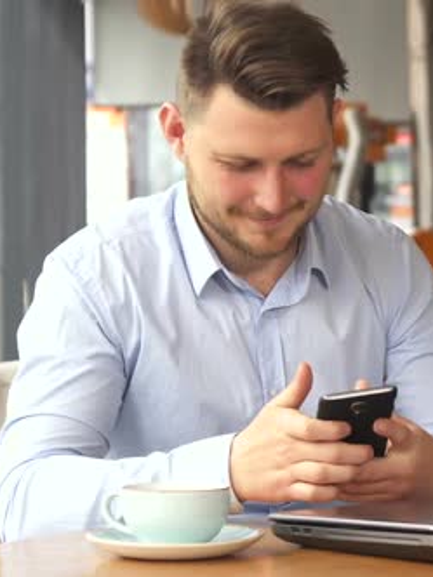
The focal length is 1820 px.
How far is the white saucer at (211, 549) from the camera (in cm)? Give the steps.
Opposite edges: (90, 543), (263, 535)
True size ~ 14.6 cm
Size in the image = sqrt((263 - 90)**2 + (543 - 535)**2) = 173 px
Depth = focal length * true size / size in the image = 1820 * 14.6 / 173 = 153.6 cm
